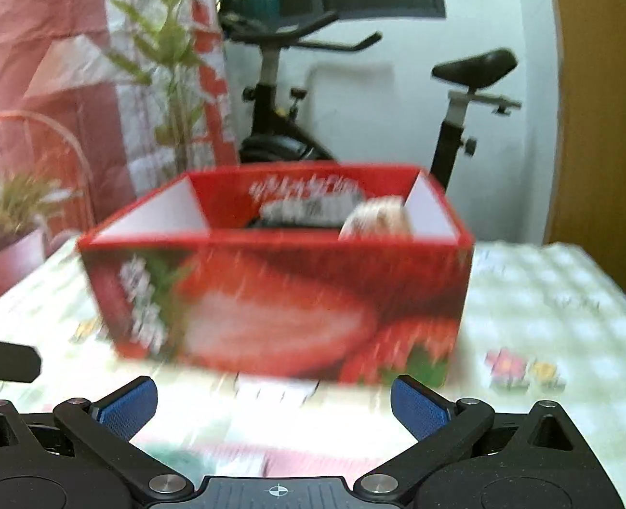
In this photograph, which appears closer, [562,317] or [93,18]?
[562,317]

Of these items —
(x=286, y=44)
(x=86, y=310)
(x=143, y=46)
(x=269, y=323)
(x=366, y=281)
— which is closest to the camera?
(x=366, y=281)

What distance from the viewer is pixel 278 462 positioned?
0.703 ft

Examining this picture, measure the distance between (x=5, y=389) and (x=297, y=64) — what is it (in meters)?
1.378

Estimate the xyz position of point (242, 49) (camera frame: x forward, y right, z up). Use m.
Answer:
(1.189, -0.244, 0.785)

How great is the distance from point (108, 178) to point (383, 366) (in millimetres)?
721

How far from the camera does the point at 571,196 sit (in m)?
0.548

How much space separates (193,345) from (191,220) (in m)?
0.212

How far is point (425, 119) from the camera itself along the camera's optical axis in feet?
3.820

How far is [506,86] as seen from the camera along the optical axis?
99.0 centimetres

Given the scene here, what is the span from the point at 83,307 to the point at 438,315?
0.419 m

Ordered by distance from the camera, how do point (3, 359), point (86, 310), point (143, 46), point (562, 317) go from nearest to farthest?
point (3, 359), point (562, 317), point (86, 310), point (143, 46)

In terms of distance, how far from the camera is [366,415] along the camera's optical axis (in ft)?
0.816

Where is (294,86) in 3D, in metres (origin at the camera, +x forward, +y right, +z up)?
(1.314, -0.058, 0.668)

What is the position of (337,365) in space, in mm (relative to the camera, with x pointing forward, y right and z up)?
(265, 20, -84)

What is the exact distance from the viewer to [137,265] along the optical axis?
253 mm

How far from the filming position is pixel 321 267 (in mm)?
230

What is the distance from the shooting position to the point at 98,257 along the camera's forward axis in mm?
257

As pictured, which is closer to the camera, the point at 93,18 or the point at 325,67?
the point at 93,18

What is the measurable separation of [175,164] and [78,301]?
55.6 centimetres

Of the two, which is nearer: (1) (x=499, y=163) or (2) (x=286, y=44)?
(2) (x=286, y=44)

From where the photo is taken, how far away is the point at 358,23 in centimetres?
111.5

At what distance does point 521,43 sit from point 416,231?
3.521 feet
